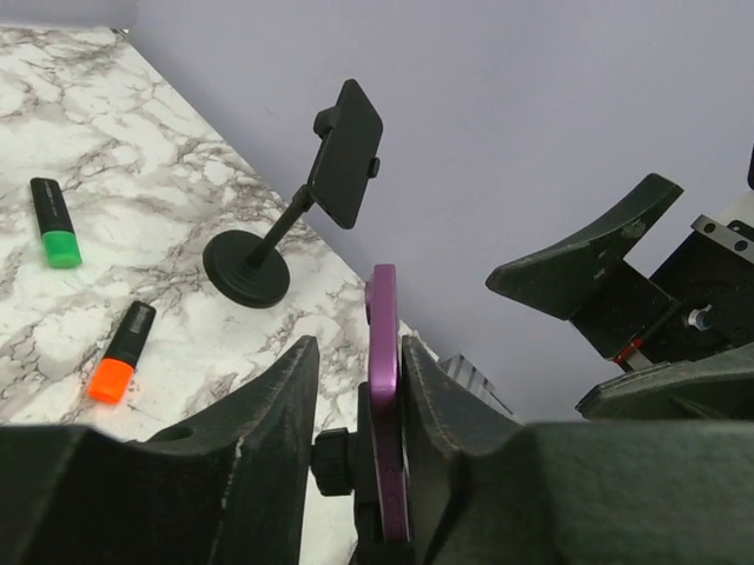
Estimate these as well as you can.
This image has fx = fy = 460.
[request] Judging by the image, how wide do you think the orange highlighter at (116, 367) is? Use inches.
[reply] Approx. 1.0 inches.
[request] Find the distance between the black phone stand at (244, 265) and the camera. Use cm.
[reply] Approx. 56.4 centimeters.
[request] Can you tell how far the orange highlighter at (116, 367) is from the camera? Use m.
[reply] Approx. 0.392 meters.
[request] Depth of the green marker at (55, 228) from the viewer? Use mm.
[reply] Approx. 431 millimeters.
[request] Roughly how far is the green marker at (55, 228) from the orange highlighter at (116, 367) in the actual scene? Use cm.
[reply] Approx. 15.3 centimeters.
